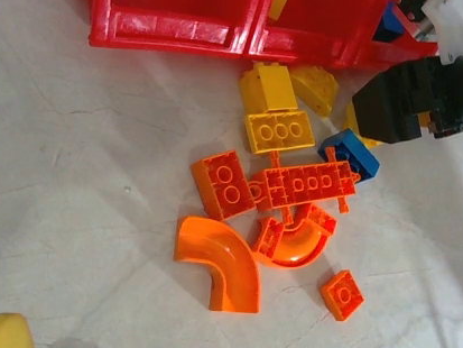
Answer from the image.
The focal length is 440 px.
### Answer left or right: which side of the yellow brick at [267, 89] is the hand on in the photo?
left

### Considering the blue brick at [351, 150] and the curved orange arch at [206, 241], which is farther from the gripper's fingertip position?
blue brick

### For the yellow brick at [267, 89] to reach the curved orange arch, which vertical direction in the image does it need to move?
down

